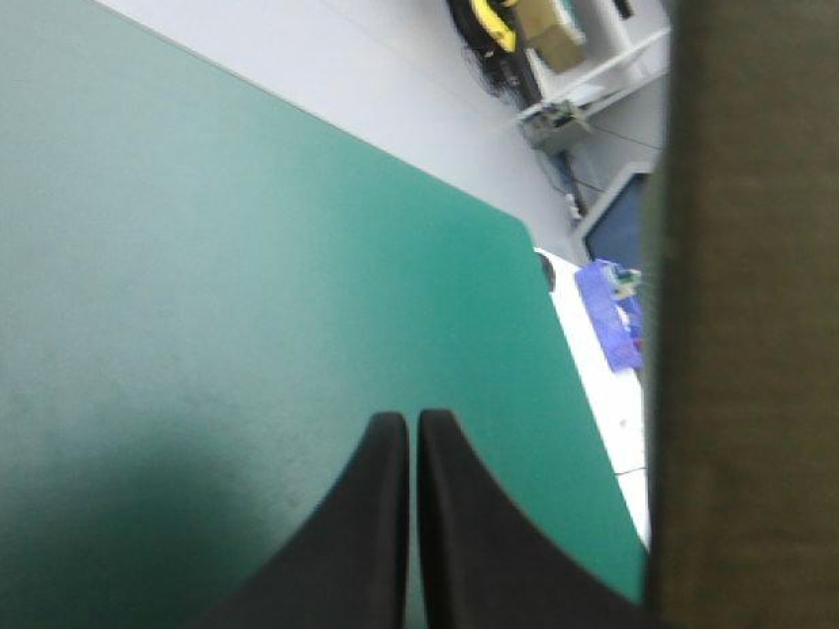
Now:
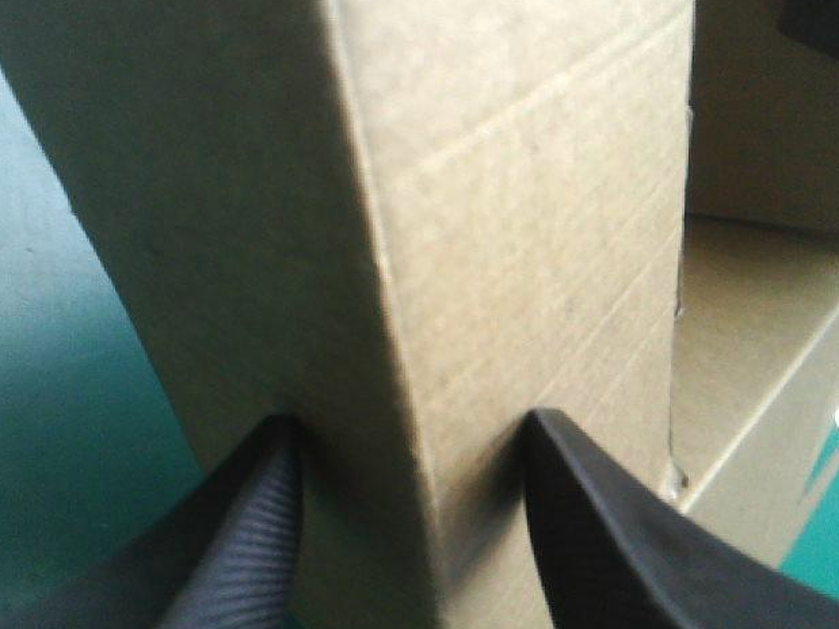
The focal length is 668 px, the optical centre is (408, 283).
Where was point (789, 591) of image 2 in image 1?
on the gripper
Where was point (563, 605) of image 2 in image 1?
on the gripper
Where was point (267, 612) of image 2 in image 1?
on the gripper
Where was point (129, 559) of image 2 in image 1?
on the gripper
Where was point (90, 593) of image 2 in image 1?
on the gripper
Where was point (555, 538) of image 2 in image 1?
on the gripper
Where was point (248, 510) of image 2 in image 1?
on the gripper
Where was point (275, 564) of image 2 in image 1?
on the gripper
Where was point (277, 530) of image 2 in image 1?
on the gripper
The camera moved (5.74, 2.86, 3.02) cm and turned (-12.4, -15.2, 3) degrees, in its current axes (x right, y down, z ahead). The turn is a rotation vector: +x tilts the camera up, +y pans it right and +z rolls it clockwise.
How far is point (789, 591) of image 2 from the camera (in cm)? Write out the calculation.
In image 1: it moves with the camera, so can't triangulate
Depth: about 6.5 cm
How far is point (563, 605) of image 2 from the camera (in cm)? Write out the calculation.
In image 1: it moves with the camera, so can't triangulate
Depth: about 9.7 cm
